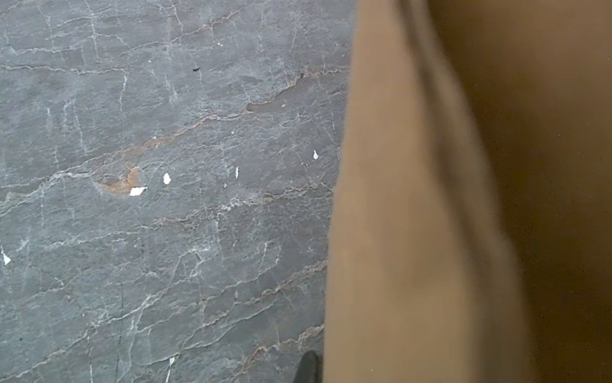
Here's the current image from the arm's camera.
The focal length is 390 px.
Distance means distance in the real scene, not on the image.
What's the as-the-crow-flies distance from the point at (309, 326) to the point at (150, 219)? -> 86 mm
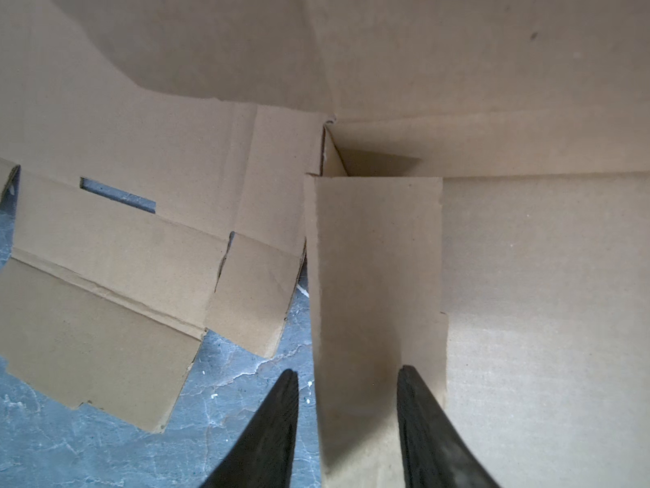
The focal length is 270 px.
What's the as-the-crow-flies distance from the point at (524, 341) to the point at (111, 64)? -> 261 mm
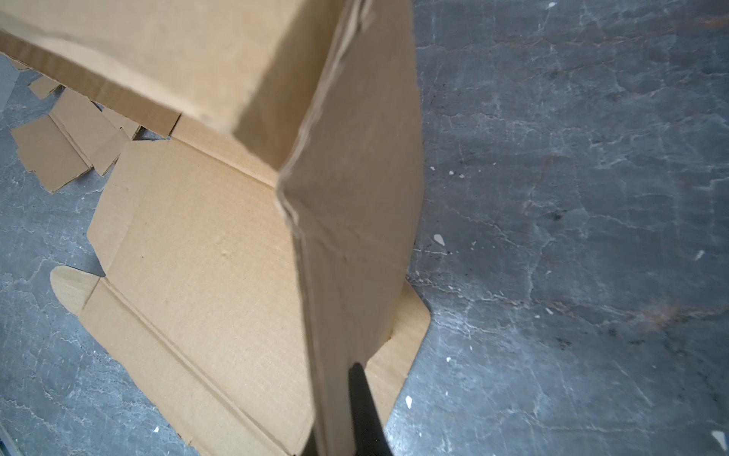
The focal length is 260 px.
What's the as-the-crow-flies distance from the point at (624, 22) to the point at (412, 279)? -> 210 mm
